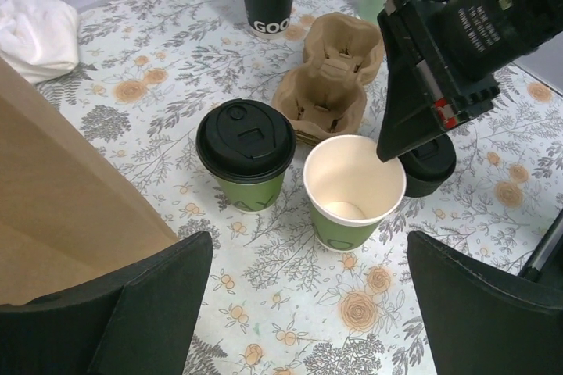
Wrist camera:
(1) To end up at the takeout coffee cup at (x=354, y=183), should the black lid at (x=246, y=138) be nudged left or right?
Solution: right
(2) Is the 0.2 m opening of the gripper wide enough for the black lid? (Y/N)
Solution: Y.
